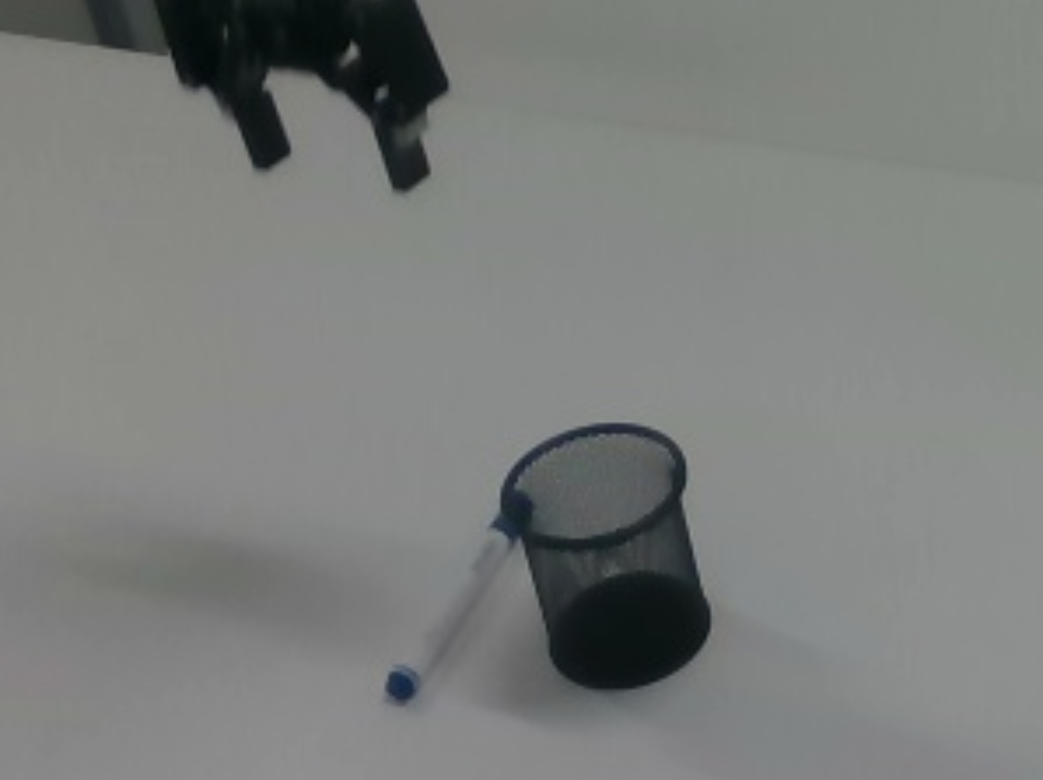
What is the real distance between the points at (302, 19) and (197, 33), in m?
0.084
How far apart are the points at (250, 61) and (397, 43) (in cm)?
10.4
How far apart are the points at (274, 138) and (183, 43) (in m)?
0.065
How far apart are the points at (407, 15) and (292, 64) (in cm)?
7.0
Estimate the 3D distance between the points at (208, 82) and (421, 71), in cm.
13.1
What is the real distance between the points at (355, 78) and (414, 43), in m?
0.035
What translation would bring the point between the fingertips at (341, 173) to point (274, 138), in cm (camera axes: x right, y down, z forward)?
-3.7, -1.8, 1.9
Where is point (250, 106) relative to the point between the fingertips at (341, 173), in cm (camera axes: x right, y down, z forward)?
-4.5, -3.3, 0.2
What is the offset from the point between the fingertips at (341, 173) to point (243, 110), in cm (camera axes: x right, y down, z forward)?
-4.8, -3.1, -0.2
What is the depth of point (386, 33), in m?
0.955
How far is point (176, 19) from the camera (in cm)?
101.9
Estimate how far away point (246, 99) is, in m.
1.041
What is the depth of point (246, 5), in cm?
98.8
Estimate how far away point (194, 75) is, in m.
1.036
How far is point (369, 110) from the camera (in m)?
0.983
